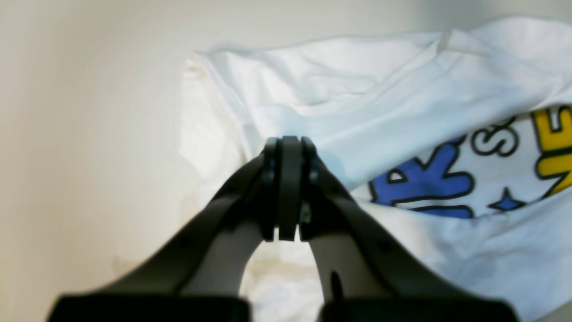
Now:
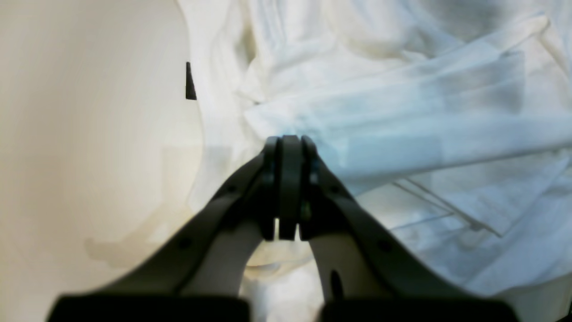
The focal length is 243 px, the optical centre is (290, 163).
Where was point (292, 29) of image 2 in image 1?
hidden
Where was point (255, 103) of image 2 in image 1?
hidden
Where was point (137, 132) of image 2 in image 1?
hidden
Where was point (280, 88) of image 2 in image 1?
hidden
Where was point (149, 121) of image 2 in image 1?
hidden
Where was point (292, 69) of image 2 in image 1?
hidden
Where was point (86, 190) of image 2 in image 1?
hidden
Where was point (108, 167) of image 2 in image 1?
hidden
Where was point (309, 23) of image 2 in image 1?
hidden
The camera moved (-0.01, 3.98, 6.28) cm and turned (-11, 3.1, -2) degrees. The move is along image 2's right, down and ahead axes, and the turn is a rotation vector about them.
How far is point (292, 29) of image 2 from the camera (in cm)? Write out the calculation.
In image 1: hidden, so can't triangulate
Estimated depth ≈ 13.2 cm
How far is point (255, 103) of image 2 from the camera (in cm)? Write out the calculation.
In image 1: hidden, so can't triangulate
Estimated depth ≈ 13.7 cm
